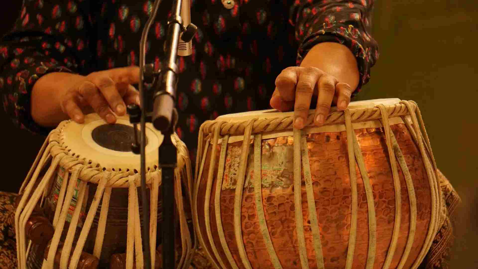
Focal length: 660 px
Prompt: Depth reading at the woven rim binding at x=288, y=119, in mm? No need to be exact.
Response: 737

Prompt: Please identify which of the drum head rim at x=289, y=114 and the shirt cuff at x=349, y=41 is nearest the camera.
Response: drum head rim

Prompt: Find the true width of the shirt cuff at x=349, y=41. [mm] No need to be exact.
Response: 98

Prompt: Tell me how far into the scene the label on drum body at x=269, y=164 sits, measured from the camera. [mm] No need to be exact.
Response: 750

Prompt: How far is the white drum head at x=109, y=142 from me, looking through this camera, in mm? No need to be exact.
Response: 837

Prompt: Along its longest axis, how long is the woven rim binding at x=288, y=119, in mm? No need to be exact.
Response: 239

